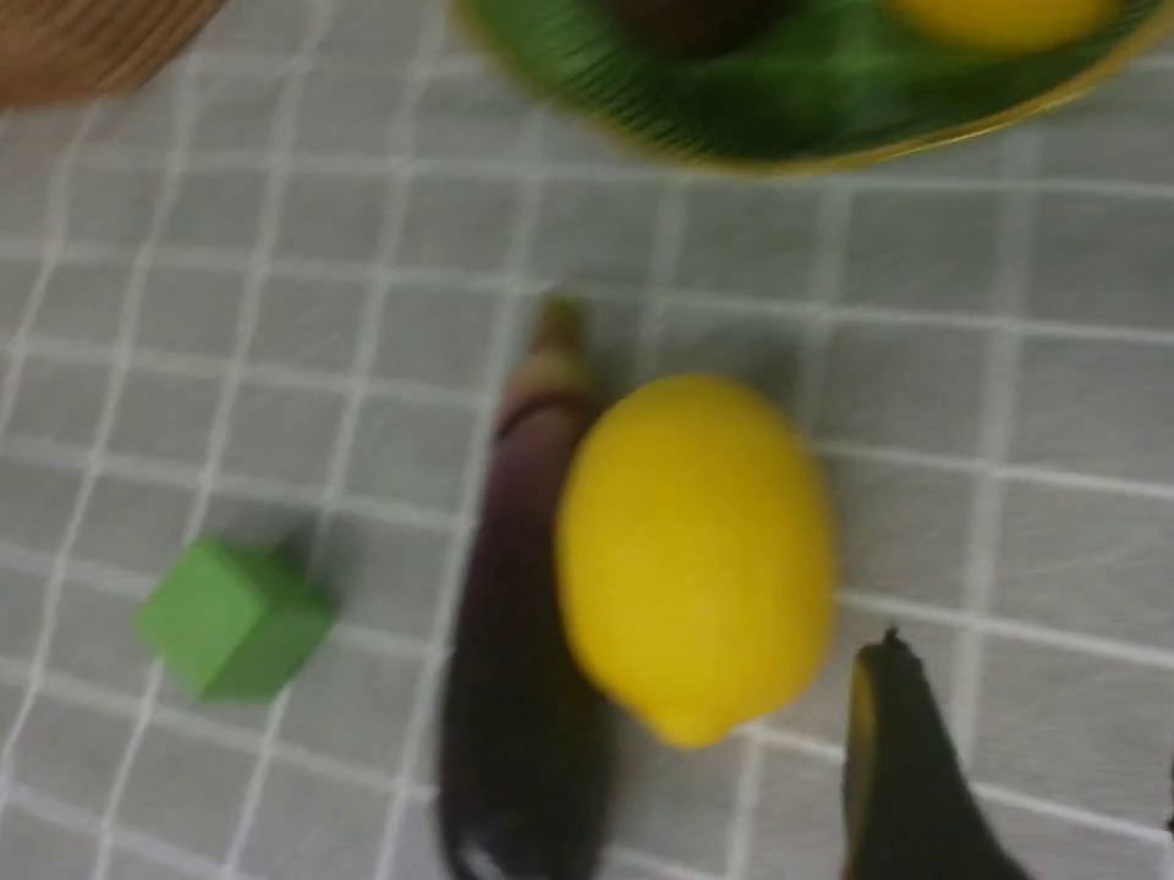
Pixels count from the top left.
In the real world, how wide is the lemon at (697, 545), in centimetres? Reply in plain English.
Side to side, the width of the lemon at (697, 545) is about 6.5cm.
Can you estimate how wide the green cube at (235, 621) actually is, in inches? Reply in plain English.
The green cube at (235, 621) is approximately 1.9in in width.
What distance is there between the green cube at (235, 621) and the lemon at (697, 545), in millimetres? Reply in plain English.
The direct distance between the green cube at (235, 621) and the lemon at (697, 545) works out to 148mm.
